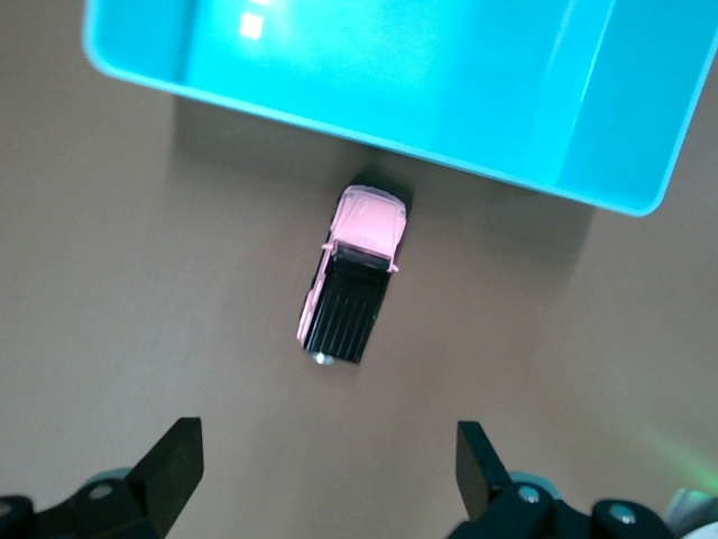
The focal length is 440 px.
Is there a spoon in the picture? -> No, there is no spoon in view.
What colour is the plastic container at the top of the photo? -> Bright blue
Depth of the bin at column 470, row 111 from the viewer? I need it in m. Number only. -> 0.326
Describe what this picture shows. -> A small pink and black toy vehicle sits on a plain greyish-brown surface beside a blue plastic container, with two black gripper fingers at the bottom edge.
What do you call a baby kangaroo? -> A joey
